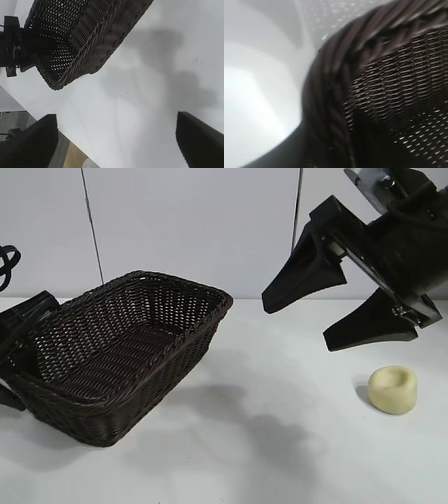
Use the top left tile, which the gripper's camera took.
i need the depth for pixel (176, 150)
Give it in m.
0.270 m
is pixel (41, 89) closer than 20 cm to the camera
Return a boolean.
false
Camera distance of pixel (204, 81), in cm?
24.4 cm
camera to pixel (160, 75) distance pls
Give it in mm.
286 mm
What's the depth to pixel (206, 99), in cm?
24.4 cm
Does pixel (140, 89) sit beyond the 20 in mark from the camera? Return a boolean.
false
